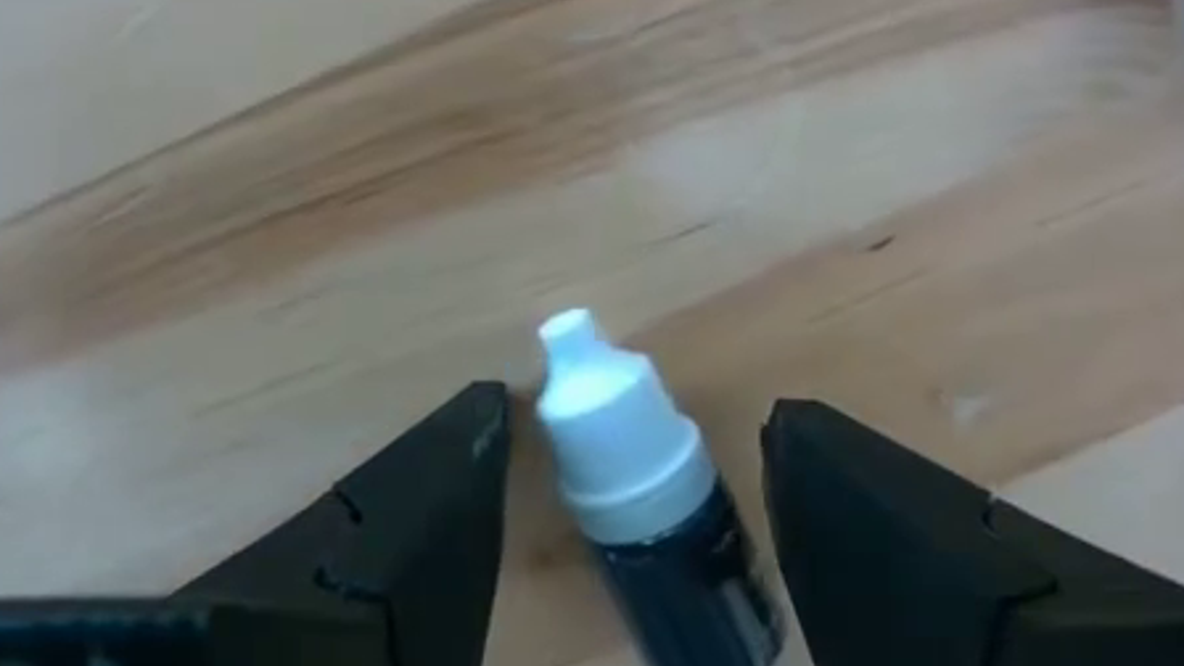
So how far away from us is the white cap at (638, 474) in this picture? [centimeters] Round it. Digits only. 10
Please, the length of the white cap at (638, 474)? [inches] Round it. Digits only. 1
